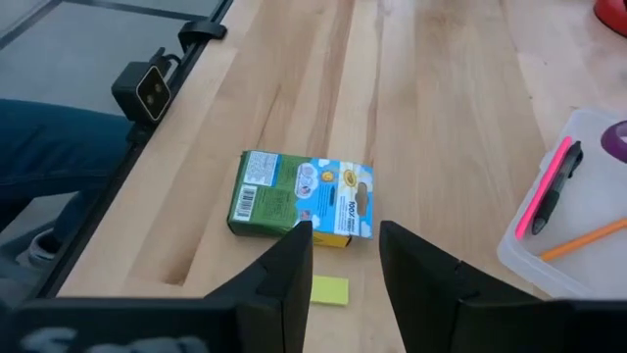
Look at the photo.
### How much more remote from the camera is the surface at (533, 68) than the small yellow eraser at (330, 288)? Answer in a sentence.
Measured from the camera, the surface at (533, 68) sits behind the small yellow eraser at (330, 288) by 17.5 cm.

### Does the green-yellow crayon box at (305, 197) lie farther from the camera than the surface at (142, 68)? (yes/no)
No

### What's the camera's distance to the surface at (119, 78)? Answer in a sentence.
The depth of the surface at (119, 78) is 29.9 cm.

